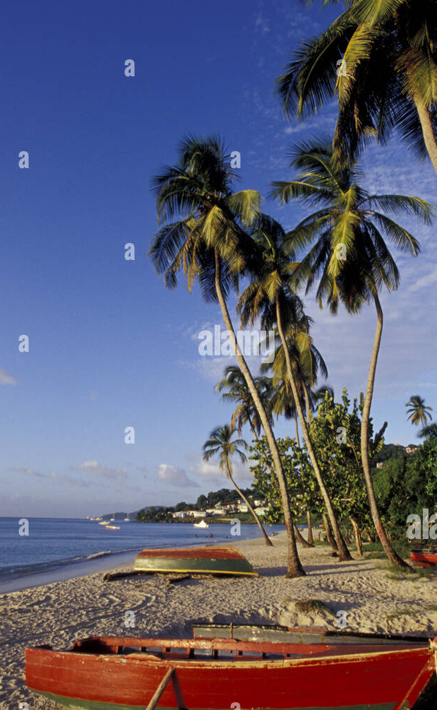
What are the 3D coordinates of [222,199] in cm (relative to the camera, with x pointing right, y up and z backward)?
(18, 558, -1751)

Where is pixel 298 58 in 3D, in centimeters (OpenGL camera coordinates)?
(196, 711, -1175)

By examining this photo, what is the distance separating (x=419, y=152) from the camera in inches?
468

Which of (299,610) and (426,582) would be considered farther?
(426,582)

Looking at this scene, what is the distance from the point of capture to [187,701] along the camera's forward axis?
5.12m

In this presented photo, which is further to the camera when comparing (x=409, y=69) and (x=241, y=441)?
(x=241, y=441)

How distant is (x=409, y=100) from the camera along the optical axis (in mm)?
11249

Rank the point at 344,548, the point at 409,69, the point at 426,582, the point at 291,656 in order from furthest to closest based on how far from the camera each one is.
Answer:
the point at 344,548 → the point at 426,582 → the point at 409,69 → the point at 291,656

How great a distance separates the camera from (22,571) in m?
27.6

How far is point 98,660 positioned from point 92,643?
1.47 meters

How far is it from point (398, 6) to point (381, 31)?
0.59 meters

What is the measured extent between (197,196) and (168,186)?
3.64ft

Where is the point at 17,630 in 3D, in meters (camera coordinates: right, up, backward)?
(-4.71, -6.46, -11.10)

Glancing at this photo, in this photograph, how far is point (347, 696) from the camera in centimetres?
461

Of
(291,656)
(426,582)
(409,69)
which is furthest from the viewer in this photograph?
(426,582)

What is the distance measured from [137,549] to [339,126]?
46323 mm

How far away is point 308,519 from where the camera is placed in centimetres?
3463

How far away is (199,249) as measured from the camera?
700 inches

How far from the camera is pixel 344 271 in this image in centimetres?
1610

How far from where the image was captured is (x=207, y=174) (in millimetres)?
17301

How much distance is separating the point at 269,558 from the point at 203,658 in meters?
20.7

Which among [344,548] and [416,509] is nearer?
[344,548]

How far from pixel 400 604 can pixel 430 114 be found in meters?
11.9
